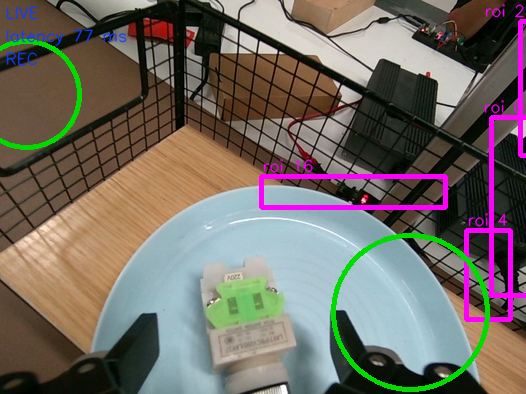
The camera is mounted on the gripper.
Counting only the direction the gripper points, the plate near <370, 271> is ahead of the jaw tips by 0.03 m.
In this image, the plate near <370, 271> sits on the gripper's right.
